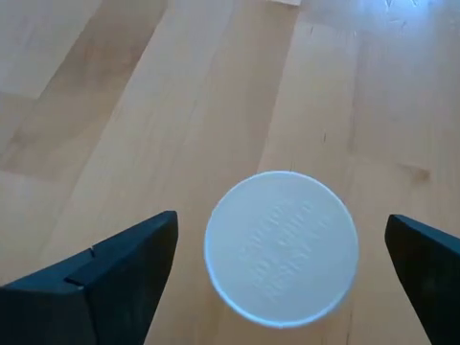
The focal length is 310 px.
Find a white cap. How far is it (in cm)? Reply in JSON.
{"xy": [283, 240], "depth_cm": 9.1}
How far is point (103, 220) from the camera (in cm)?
16.0
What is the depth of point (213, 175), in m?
0.172
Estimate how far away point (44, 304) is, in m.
0.049
